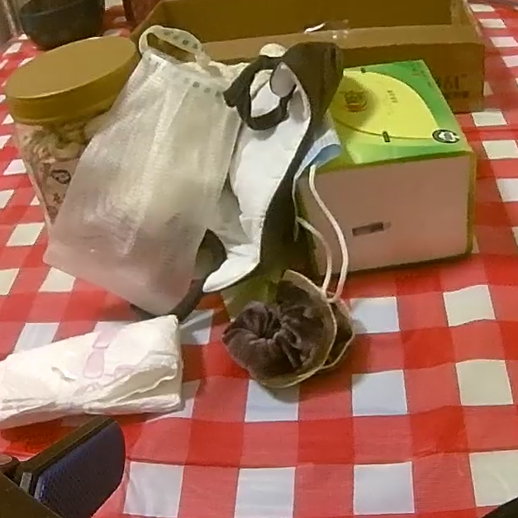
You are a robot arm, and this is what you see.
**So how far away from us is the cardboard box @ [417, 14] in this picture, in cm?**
Approximately 65.1 centimeters.

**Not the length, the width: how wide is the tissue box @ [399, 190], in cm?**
Roughly 8.4 centimeters.

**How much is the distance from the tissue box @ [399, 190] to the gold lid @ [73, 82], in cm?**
Roughly 20.4 centimeters.

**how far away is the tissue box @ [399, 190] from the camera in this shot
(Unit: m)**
Estimated at 0.334 meters.

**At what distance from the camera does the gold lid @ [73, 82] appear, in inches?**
13.2 inches.

